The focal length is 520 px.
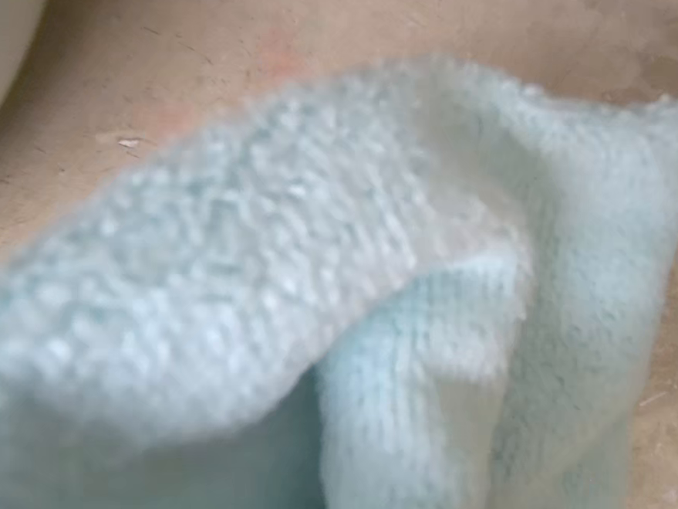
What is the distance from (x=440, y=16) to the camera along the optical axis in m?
0.179

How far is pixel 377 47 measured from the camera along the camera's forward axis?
0.182 meters

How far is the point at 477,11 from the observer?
0.580 ft

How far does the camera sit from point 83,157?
0.199 m

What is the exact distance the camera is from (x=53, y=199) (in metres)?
0.201

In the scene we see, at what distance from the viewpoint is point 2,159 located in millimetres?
204

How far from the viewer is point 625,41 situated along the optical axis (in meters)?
0.168

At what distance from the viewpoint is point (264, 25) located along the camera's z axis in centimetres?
18.9

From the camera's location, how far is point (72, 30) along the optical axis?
0.201m
